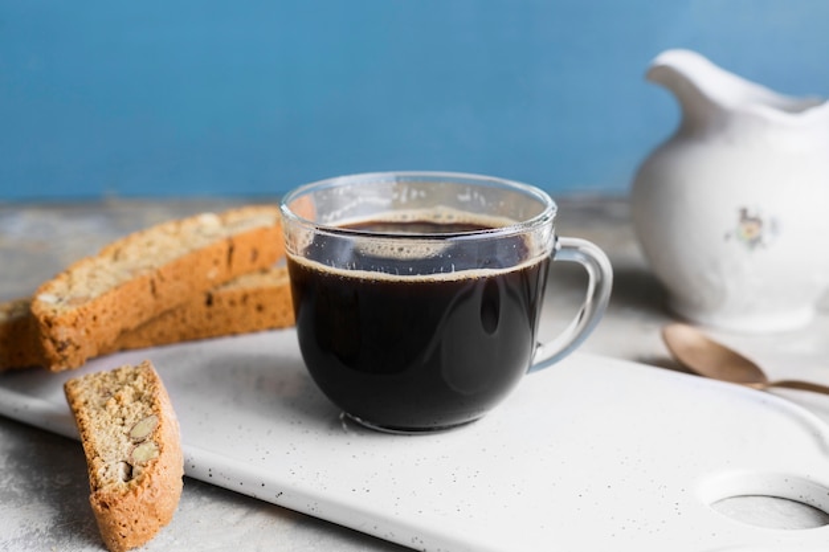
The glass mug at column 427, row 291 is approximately 10.2 cm in width.
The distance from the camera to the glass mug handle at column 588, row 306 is 53.0 cm.
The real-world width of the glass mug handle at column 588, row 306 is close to 2.5 cm.
